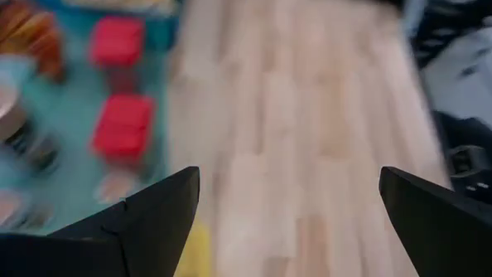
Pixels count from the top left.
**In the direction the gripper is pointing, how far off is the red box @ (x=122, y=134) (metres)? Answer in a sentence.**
The approach depth from the fingertips to the red box @ (x=122, y=134) is about 0.141m.

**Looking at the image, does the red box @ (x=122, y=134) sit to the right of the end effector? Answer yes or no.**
no

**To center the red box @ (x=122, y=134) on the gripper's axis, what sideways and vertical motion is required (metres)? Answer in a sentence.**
The alignment correction needed for the red box @ (x=122, y=134) in the gripper's own frame is 0.149m to the left and 0.035m down.

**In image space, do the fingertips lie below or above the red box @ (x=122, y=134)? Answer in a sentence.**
In the image, the fingertips are below the red box @ (x=122, y=134).

